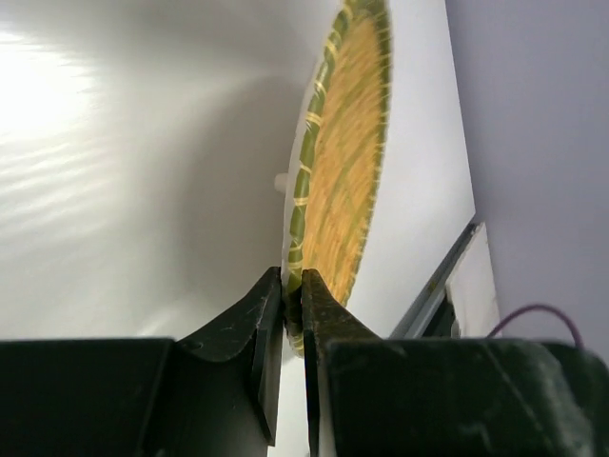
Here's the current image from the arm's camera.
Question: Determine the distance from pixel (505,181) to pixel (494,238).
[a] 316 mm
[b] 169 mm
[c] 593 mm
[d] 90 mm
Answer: d

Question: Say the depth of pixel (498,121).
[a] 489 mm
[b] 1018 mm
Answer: a

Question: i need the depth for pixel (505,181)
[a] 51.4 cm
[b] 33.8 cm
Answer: a

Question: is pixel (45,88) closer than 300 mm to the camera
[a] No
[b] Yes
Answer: b

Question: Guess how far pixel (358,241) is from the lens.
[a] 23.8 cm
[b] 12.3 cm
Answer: a

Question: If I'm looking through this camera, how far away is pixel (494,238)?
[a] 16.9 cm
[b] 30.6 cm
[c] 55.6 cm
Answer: c

